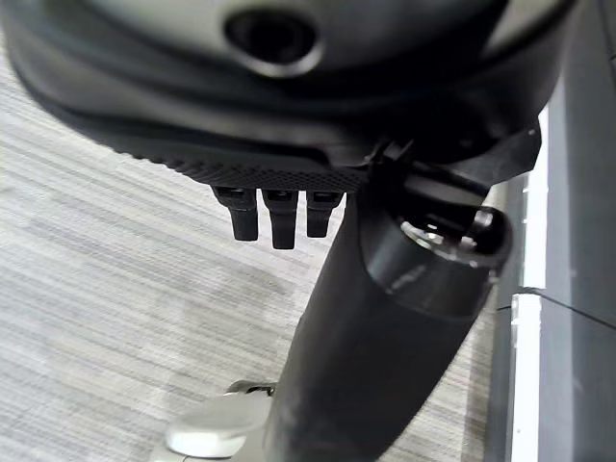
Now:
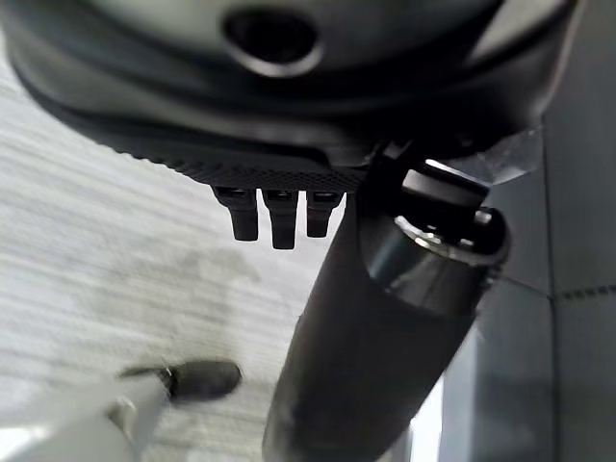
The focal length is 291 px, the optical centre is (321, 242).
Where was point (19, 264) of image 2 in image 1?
[164, 285]
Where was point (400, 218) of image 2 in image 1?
on the gripper
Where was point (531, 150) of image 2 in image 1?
on the gripper
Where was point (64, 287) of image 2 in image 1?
[196, 306]
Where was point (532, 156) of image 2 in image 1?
on the gripper
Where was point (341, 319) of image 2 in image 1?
on the gripper
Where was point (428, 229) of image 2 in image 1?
on the gripper
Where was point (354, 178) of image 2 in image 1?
on the gripper
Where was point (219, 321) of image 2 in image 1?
hidden
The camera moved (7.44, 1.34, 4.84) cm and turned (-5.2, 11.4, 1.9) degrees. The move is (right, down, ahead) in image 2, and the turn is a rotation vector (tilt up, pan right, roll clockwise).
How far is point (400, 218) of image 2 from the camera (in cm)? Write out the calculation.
Match in image 1: it moves with the camera, so can't triangulate
Estimated depth ≈ 6.1 cm
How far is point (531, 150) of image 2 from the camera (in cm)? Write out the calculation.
Match in image 1: it moves with the camera, so can't triangulate
Estimated depth ≈ 6.2 cm
